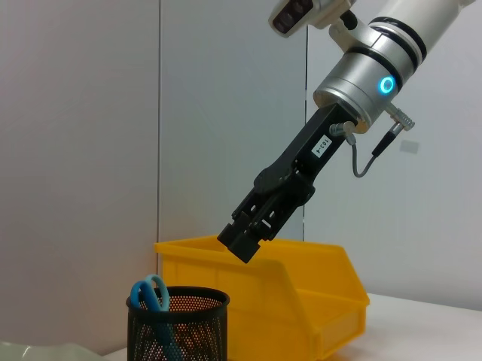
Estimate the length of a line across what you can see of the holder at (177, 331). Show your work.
Actual size ≈ 7.5 cm
Edges: (128, 323), (227, 323)
Size in the image = 227 - 128 = 99 px
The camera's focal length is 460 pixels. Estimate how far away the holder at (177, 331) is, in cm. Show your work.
Depth = focal length × actual size / size in the image = 460 × 7.5 / 99 = 34.8 cm
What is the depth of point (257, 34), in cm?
76.0
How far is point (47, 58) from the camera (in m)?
0.47
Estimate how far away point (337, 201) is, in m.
0.88
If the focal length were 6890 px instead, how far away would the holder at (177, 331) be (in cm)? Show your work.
Depth = focal length × actual size / size in the image = 6890 × 7.5 / 99 = 522.0 cm
